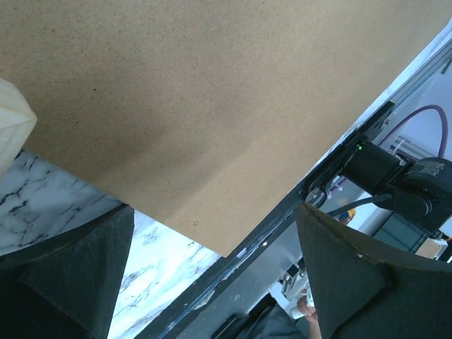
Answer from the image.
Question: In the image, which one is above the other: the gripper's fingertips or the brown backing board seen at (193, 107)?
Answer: the brown backing board seen at (193, 107)

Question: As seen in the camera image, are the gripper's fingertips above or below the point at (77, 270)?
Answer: above

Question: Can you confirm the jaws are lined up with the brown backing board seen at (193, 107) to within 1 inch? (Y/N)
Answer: N

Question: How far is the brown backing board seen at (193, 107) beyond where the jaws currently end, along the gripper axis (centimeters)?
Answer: 3

